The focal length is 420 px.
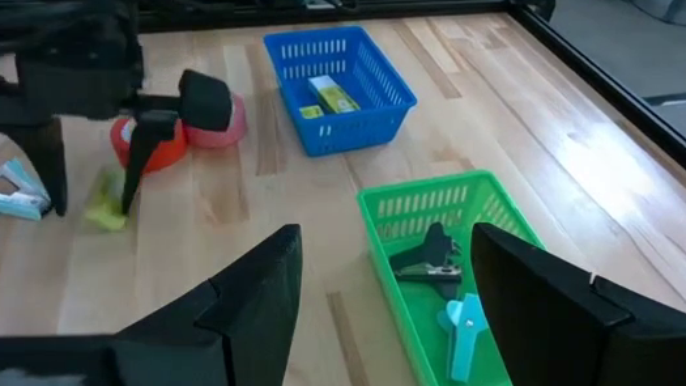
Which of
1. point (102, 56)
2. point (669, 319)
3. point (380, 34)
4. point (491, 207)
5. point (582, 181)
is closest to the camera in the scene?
point (669, 319)

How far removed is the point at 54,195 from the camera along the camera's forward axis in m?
0.32

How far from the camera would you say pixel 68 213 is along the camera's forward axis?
348 mm

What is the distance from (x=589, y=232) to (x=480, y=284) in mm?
332

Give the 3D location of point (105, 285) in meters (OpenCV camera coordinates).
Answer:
(-0.168, 0.066, 0.309)

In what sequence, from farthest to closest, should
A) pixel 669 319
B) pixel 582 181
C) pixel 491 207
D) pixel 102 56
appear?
pixel 582 181
pixel 491 207
pixel 102 56
pixel 669 319

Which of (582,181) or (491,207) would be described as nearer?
(491,207)

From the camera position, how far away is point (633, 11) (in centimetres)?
286.0

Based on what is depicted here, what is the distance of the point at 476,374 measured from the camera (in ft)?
0.93

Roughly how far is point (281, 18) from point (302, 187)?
30.6 cm

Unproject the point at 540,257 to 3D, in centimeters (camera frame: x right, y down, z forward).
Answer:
(3.9, 1.3, 8.3)

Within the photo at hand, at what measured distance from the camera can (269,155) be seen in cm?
41.1

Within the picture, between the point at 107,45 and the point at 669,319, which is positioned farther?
the point at 107,45

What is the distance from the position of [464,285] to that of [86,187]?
32.2cm

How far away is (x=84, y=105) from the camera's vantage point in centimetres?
27.4

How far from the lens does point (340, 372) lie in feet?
0.92

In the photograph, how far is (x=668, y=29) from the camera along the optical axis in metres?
2.69

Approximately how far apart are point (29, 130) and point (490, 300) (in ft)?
1.01

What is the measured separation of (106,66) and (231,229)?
5.86 inches

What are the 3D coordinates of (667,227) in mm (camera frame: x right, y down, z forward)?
(301, 32, 383)

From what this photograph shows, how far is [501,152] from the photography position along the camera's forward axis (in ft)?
1.43

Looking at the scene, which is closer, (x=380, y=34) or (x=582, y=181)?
(x=582, y=181)
